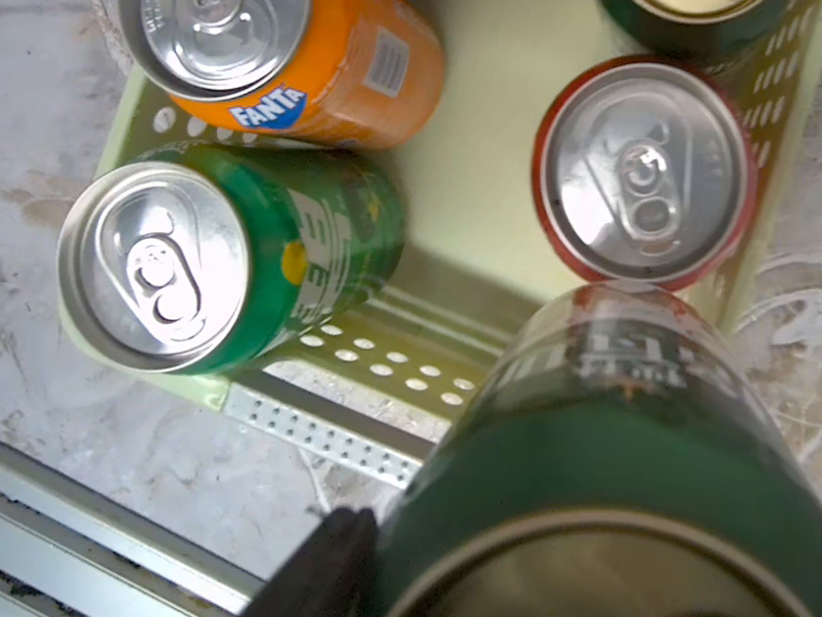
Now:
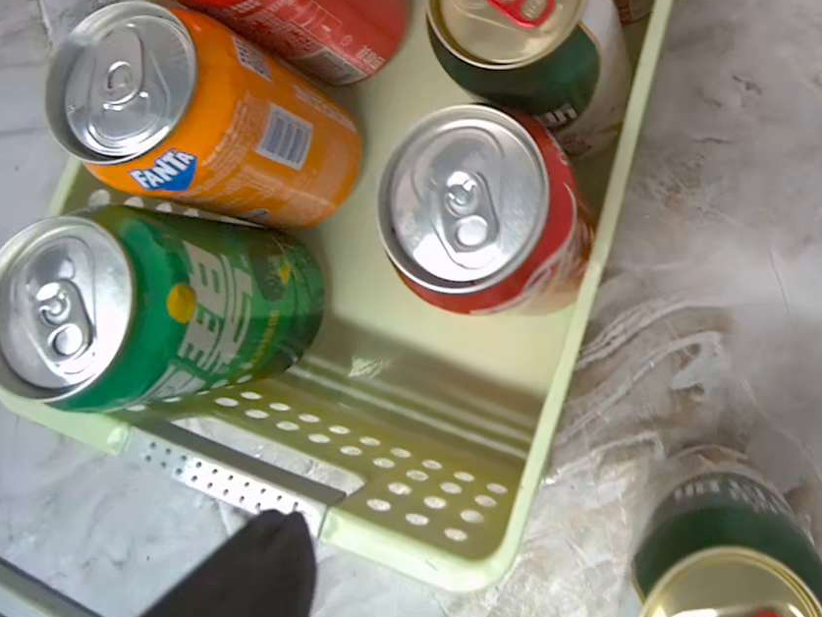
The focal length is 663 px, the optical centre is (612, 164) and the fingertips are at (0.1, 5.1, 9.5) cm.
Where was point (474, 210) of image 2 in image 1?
[657, 190]
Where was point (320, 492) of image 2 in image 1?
[405, 441]
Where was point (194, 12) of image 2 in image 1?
out of view
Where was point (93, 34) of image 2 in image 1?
out of view
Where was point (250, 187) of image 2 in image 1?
[350, 120]
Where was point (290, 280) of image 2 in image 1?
[379, 216]
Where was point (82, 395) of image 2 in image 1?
[193, 366]
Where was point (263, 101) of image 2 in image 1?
[372, 25]
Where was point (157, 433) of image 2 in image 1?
[254, 386]
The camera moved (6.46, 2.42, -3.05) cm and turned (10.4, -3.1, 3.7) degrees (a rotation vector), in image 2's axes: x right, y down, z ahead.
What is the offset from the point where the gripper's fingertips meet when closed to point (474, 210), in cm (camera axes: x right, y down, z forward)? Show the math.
Same point in image 1: (657, 190)
Lens distortion: small
With the camera's turn undone = (657, 190) rotated by (-10.4, 3.1, -3.7) degrees = (700, 309)
Shift in x = 700 − 474 = 226 px
Pixels from centre = 700 − 612 = 88 px
Depth = (focal length × move right − pixels from centre × move ahead) ÷ shift = (663 × 6.46 − 88 × (-3.05)) ÷ 226 = (4282.98 − (-268.4)) ÷ 226 = 4551.38 ÷ 226 = 20.1 cm
Right of the camera = (x − centre x) × depth ÷ focal length = (474 − 612) × 20.1 ÷ 663 = -4.2 cm
Down from the camera = (y − centre y) × depth ÷ focal length = (210 − 164) × 20.1 ÷ 663 = 1.4 cm
Offset = (right, down, depth) − fingertips = (-4.2, 1.4, 20.1) − (0.1, 5.1, 9.5) = (-4.3, -3.7, 10.6) cm
Is that point where the fingertips would close? no
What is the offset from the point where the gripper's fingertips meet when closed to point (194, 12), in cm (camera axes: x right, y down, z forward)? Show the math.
Same point in image 1: out of view, so can't triangulate
Depth by eye ≈ 23.9 cm
Right of the camera ≈ -15.1 cm
Down from the camera ≈ -5.1 cm
Offset = (right, down, depth) − fingertips = (-15.1, -5.1, 23.9) − (0.1, 5.1, 9.5) = (-15.2, -10.2, 14.4) cm
Is that point where the fingertips would close? no
